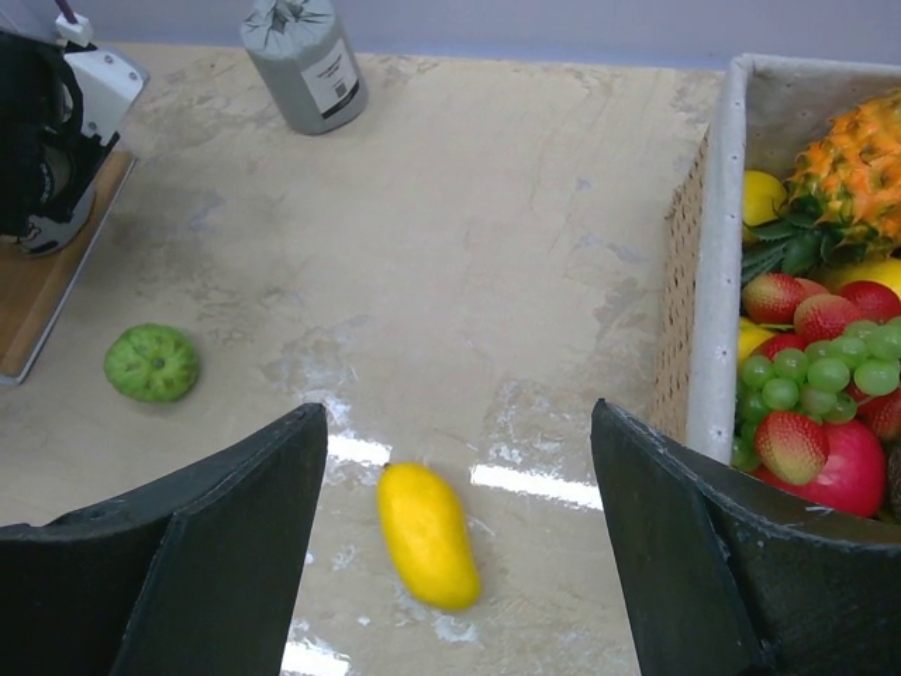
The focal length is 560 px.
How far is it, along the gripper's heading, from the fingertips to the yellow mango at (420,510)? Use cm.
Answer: I'd say 9.1cm.
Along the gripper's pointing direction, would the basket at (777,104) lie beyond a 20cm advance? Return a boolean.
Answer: true
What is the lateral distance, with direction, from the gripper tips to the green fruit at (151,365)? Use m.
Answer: 0.276m left, more or less.
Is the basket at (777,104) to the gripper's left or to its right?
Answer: Right, judging by the image.
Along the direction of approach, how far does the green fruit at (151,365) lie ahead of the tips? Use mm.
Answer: Close to 219mm.
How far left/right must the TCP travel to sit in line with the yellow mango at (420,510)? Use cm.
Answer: Close to 3.0cm left.
